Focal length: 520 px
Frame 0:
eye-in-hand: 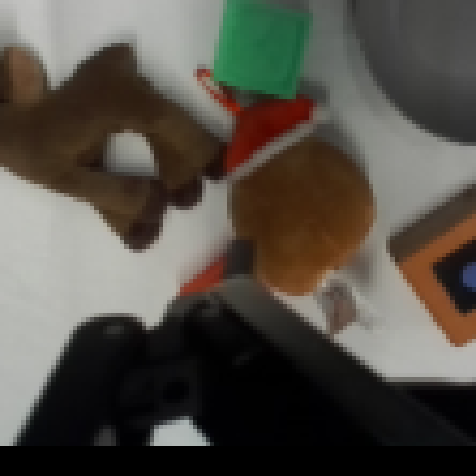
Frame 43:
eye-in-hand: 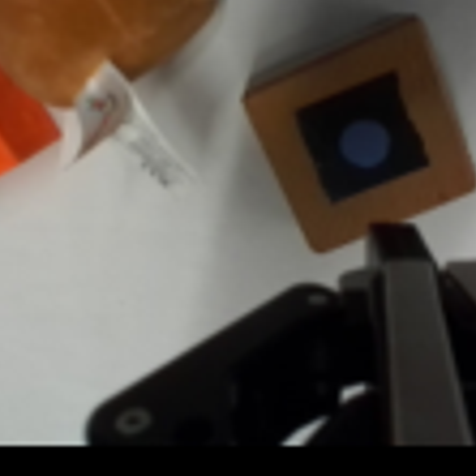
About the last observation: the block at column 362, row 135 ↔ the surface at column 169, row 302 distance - 15.8 centimetres
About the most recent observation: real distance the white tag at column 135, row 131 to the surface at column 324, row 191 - 9.3 centimetres
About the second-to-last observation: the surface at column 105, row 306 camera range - 45.0 centimetres
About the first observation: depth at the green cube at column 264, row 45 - 32.4 centimetres
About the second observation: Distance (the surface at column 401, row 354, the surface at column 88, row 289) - 26.3 centimetres
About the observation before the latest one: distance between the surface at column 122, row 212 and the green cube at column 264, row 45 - 15.7 centimetres
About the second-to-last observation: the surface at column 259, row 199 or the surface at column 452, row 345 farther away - The surface at column 452, row 345
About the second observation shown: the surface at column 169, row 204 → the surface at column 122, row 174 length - 3.0 centimetres
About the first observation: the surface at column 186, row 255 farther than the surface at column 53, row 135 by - 7.7 centimetres
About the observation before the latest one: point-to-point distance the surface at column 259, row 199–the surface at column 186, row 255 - 11.3 centimetres
